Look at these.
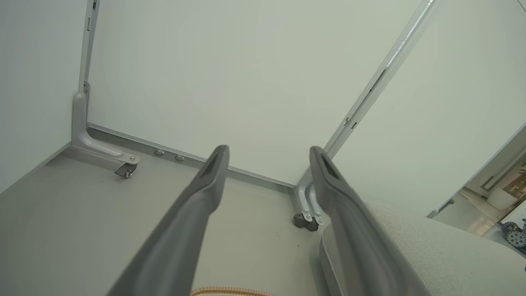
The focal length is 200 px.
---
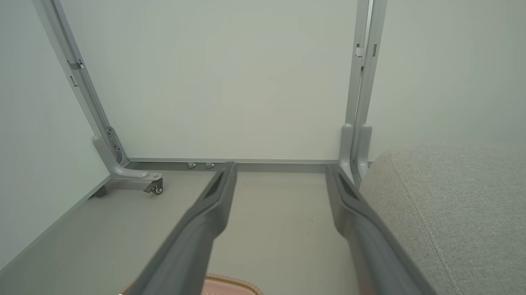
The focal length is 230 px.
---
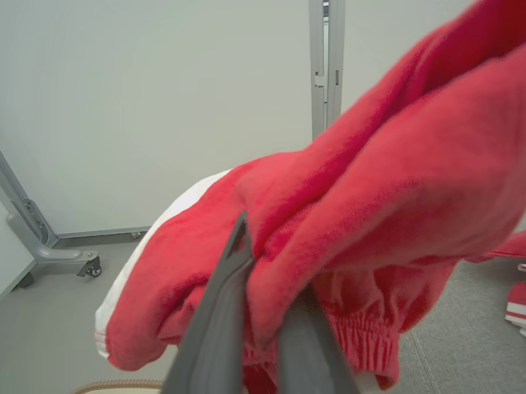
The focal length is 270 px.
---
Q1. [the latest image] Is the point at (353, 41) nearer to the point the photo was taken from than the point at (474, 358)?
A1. No.

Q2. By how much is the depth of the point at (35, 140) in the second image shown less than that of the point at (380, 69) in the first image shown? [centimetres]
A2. 14.1 centimeters.

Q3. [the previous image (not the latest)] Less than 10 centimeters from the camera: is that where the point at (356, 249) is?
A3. Yes.

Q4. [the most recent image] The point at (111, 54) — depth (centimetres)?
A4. Approximately 63.9 centimeters.

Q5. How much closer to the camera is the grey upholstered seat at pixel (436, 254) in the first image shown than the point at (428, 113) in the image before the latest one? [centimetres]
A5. 22.0 centimeters.

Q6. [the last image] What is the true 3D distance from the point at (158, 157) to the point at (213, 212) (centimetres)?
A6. Approximately 72.0 centimeters.

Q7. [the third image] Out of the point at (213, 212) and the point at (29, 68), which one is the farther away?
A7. The point at (29, 68).

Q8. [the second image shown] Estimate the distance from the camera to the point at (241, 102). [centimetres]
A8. Approximately 81.4 centimeters.

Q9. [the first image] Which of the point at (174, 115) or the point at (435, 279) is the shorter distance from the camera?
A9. The point at (435, 279).

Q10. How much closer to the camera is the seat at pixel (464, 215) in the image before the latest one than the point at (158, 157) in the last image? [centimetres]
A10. 51.1 centimeters.

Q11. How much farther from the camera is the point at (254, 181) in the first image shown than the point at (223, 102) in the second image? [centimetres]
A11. 17.8 centimeters.

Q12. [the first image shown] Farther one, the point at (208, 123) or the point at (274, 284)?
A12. The point at (208, 123).

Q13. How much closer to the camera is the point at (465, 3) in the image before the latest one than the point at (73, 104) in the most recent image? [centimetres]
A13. 13.2 centimeters.

